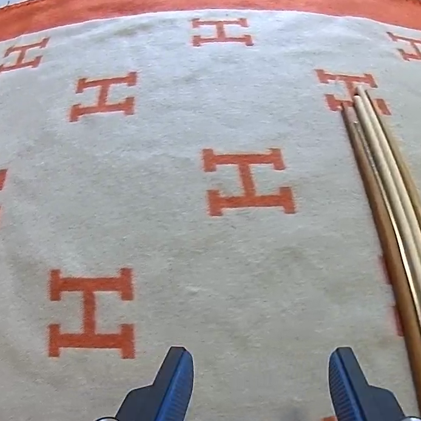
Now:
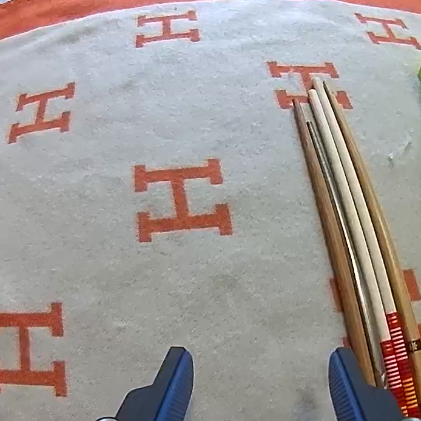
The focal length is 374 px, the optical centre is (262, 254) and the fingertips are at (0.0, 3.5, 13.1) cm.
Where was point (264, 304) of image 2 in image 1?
[326, 274]
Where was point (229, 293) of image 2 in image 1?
[295, 264]
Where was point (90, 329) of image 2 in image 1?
[161, 293]
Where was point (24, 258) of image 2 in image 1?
[90, 226]
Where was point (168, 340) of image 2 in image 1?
[240, 304]
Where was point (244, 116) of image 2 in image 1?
[299, 114]
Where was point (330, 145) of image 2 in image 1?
[375, 144]
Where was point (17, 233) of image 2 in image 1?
[82, 203]
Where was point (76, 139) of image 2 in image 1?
[141, 122]
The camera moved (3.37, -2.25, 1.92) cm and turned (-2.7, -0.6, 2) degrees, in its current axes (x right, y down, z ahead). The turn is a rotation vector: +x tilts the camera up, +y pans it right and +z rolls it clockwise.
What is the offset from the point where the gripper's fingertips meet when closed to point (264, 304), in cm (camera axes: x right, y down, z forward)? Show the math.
Match in image 1: (326, 274)
Lens distortion: small
With the camera's turn undone = (326, 274) rotated by (2.7, 0.6, -2) degrees = (330, 254)
Disparity in x = 330 - 264 = 66 px
Pixels from centre = 330 - 262 = 68 px
Depth = (focal length × move right - pixels from centre × move ahead) / disparity = (374 × 3.37 - 68 × 1.92) / 66 = (1260.38 - 130.56) / 66 = 1129.82 / 66 = 17.1 cm
Right of the camera = (x - centre x) × depth / focal length = (264 - 262) × 17.1 / 374 = 0.1 cm
Down from the camera = (y - centre y) × depth / focal length = (304 - 254) × 17.1 / 374 = 2.3 cm
Offset = (right, down, depth) - fingertips = (0.1, 2.3, 17.1) - (0.0, 3.5, 13.1) = (0.1, -1.2, 4.0) cm
Between the fingers? no
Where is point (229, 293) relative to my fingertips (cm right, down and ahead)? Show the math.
Match in image 1: (295, 264)
Lens distortion: small
With the camera's turn undone = (295, 264) rotated by (2.7, 0.6, -2) degrees = (299, 245)
Disparity in x = 299 - 229 = 70 px
Pixels from centre = 299 - 262 = 37 px
Depth = (focal length × move right - pixels from centre × move ahead) / disparity = (374 × 3.37 - 37 × 1.92) / 70 = (1260.38 - 71.04) / 70 = 1189.34 / 70 = 17.0 cm
Right of the camera = (x - centre x) × depth / focal length = (229 - 262) × 17.0 / 374 = -1.5 cm
Down from the camera = (y - centre y) × depth / focal length = (293 - 254) × 17.0 / 374 = 1.8 cm
Offset = (right, down, depth) - fingertips = (-1.5, 1.8, 17.0) - (0.0, 3.5, 13.1) = (-1.5, -1.7, 3.9) cm
Between the fingers? no
